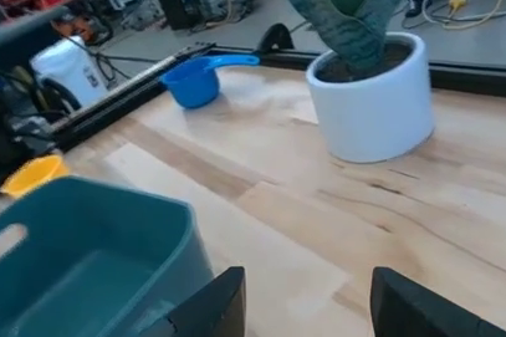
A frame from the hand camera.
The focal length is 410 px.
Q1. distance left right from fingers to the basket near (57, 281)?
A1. left 0.200m

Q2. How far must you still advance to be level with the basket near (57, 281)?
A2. 0.214m

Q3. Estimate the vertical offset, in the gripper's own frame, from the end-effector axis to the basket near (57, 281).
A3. down 0.121m

